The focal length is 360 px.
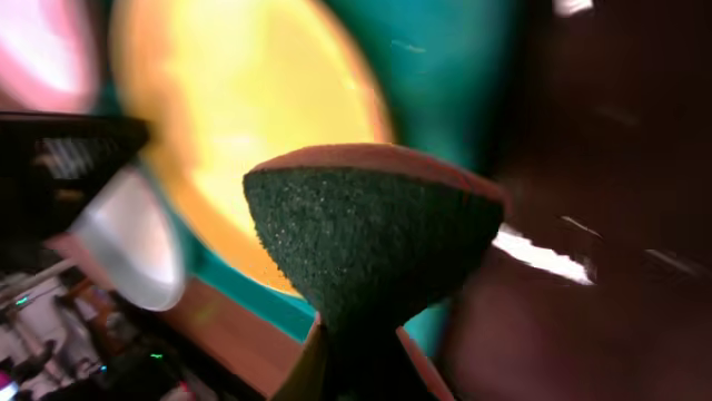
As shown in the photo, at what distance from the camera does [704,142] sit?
0.10 meters

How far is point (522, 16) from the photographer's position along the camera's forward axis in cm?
11.2

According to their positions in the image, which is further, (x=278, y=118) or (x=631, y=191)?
(x=278, y=118)

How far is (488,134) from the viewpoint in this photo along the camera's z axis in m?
0.14

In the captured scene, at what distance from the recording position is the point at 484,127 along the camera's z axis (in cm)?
13.5

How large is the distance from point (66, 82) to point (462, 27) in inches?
12.43

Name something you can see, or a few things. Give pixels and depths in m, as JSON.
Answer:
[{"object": "sponge", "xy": [373, 233], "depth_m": 0.070}]

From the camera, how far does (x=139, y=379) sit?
42.6cm

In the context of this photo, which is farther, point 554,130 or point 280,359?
point 280,359

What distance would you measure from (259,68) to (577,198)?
14.9 cm

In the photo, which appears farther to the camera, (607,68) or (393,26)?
(393,26)

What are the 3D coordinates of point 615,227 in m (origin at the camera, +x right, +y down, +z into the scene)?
(0.093, 0.010, 0.127)

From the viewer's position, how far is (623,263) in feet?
0.43

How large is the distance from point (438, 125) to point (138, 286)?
0.35 m

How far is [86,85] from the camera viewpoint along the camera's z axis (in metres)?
0.28

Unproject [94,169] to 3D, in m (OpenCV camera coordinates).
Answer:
(-0.151, -0.017, 0.209)

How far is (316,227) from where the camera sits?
73 millimetres

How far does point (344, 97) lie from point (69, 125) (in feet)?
0.52
